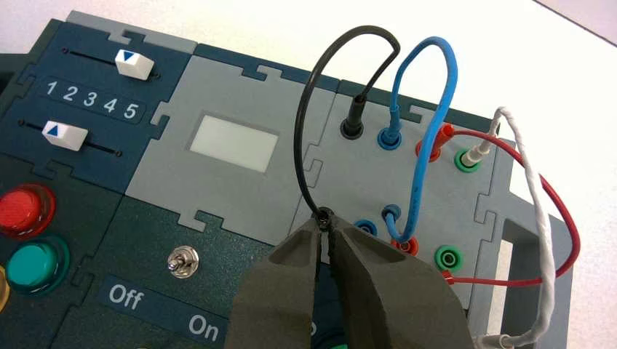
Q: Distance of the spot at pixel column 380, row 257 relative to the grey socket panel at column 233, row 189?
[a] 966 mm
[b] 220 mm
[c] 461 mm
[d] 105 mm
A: [d]
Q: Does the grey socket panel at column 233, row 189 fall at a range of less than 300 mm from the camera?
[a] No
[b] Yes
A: [b]
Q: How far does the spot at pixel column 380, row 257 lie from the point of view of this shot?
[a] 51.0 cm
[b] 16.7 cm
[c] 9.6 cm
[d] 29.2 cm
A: [c]
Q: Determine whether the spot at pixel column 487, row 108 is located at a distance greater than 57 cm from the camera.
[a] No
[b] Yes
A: [a]
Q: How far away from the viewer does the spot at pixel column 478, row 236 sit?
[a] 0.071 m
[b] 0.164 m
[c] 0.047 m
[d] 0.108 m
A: [b]
